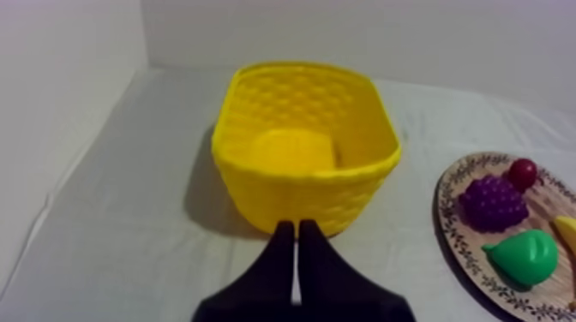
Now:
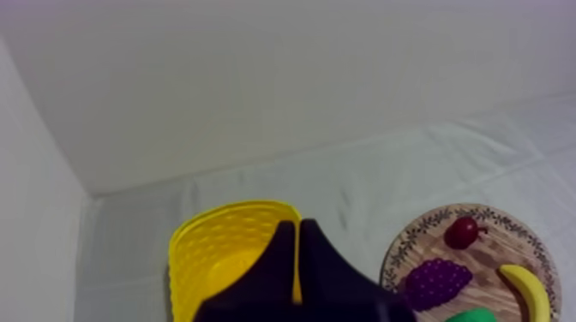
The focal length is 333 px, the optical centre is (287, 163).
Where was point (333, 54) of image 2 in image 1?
out of view
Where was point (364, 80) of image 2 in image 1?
[445, 27]
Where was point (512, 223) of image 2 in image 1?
[565, 189]
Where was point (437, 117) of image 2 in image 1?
[501, 94]
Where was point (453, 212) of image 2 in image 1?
[510, 161]
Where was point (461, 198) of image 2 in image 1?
[518, 155]
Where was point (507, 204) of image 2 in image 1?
[560, 176]
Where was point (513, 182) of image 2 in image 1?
[566, 163]
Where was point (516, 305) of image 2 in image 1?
[567, 261]
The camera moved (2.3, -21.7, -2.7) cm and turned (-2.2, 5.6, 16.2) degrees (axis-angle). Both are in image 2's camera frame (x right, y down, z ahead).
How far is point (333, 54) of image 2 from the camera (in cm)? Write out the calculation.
Same point in image 1: out of view, so can't triangulate
Estimated depth: about 59.6 cm
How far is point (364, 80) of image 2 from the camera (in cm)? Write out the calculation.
Same point in image 1: (445, 27)
Lens distortion: too large to triangulate
Estimated depth: about 64.2 cm
